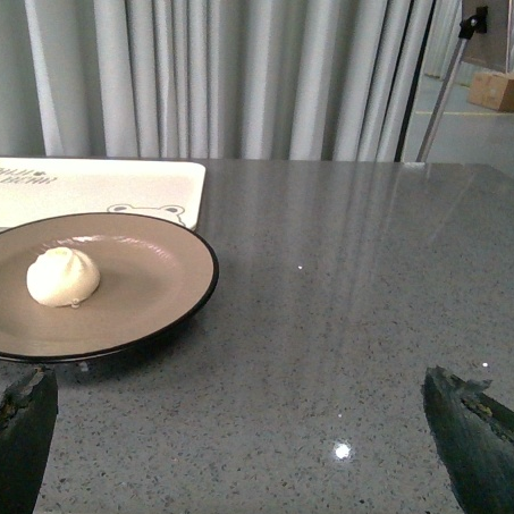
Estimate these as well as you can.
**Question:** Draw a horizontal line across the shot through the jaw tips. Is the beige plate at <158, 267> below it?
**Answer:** no

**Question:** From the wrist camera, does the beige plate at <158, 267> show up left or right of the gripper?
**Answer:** left

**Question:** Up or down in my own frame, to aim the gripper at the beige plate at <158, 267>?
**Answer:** down

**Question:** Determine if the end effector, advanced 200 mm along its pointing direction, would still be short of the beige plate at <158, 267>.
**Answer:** yes

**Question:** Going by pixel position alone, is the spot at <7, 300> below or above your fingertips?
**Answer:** above

